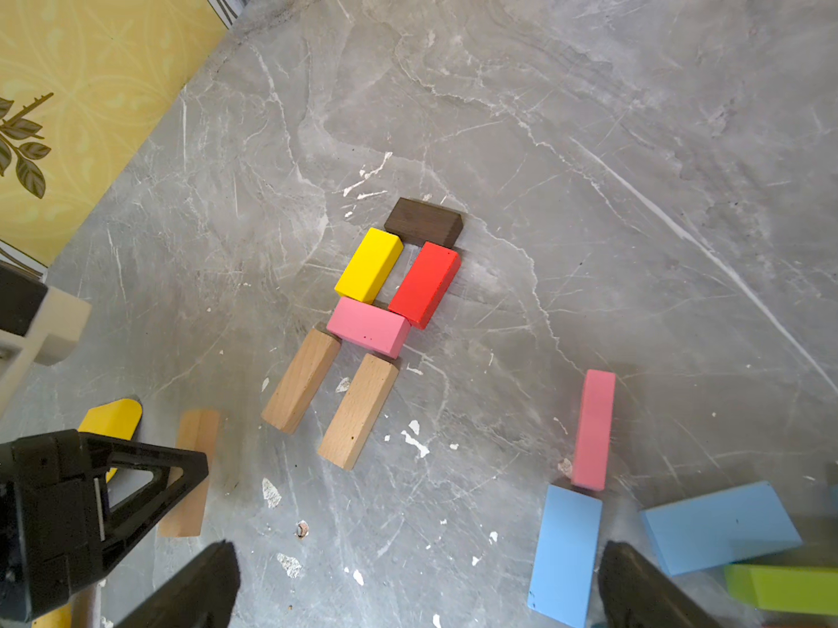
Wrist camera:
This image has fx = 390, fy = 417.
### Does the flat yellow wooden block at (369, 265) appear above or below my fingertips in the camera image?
above

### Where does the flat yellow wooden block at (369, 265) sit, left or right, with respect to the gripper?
left

